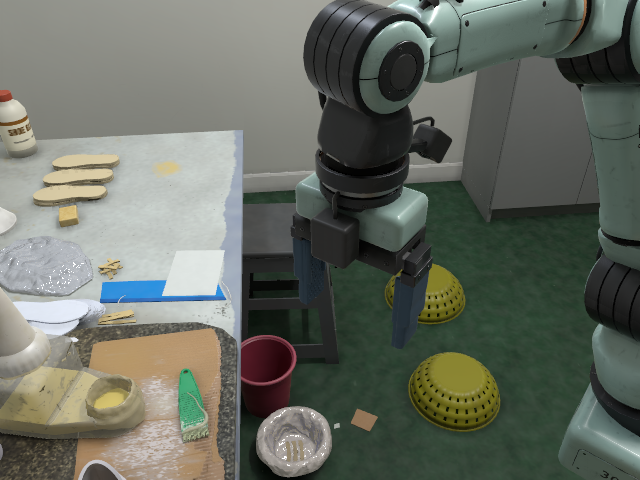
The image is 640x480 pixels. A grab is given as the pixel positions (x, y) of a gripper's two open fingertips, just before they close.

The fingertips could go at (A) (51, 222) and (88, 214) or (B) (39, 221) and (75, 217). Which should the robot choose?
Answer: A

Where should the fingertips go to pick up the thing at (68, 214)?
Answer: [[56, 220], [83, 216]]

